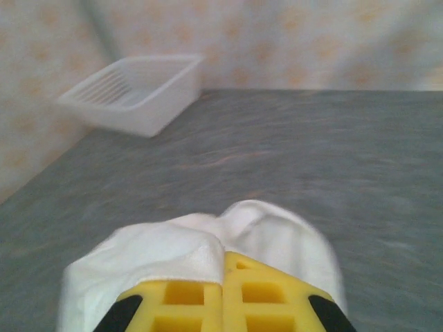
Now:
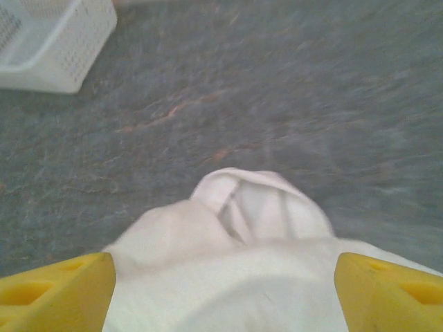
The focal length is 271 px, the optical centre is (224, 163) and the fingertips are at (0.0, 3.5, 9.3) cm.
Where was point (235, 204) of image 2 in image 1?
[256, 231]
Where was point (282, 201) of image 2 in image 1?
[297, 236]
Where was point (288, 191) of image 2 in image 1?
[303, 226]
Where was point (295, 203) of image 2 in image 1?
[307, 238]
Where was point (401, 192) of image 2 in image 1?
[402, 247]
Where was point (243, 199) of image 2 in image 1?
[264, 229]
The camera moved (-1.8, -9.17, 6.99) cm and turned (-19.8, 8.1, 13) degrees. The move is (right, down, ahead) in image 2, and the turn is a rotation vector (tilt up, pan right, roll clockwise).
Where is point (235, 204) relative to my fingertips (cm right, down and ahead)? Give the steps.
Match in image 1: (256, 231)
Lens distortion: small
With the camera's turn undone = (256, 231) rotated by (19.8, -8.1, -13) degrees = (221, 132)
Shift in y = 132 − 204 = -72 px
Pixels from centre = 132 − 163 = -31 px
Depth = (focal length × move down − pixels from centre × move ahead) / shift = (271 × (-9.17) − (-31) × 6.99) / (-72) = (-2485.07 − (-216.69)) / (-72) = -2268.38 / (-72) = 31.5 cm
Right of the camera = (x − centre x) × depth / focal length = (235 − 224) × 31.5 / 271 = 1.3 cm
Down from the camera = (y − centre y) × depth / focal length = (204 − 163) × 31.5 / 271 = 4.8 cm
Offset = (right, down, depth) − fingertips = (1.3, 4.8, 31.5) − (0.0, 3.5, 9.3) = (1.3, 1.3, 22.2) cm
If I closed now, would that point be between the fingertips? no
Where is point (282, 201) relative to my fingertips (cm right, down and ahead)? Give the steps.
Match in image 1: (297, 236)
Lens distortion: small
With the camera's turn undone = (297, 236) rotated by (19.8, -8.1, -13) degrees = (259, 127)
Shift in y = 127 − 201 = -74 px
Pixels from centre = 127 − 163 = -36 px
Depth = (focal length × move down − pixels from centre × move ahead) / shift = (271 × (-9.17) − (-36) × 6.99) / (-74) = (-2485.07 − (-251.64)) / (-74) = -2233.43 / (-74) = 30.2 cm
Right of the camera = (x − centre x) × depth / focal length = (282 − 224) × 30.2 / 271 = 6.5 cm
Down from the camera = (y − centre y) × depth / focal length = (201 − 163) × 30.2 / 271 = 4.2 cm
Offset = (right, down, depth) − fingertips = (6.5, 4.2, 30.2) − (0.0, 3.5, 9.3) = (6.5, 0.7, 20.9) cm
If I closed now, would that point be between the fingertips? no
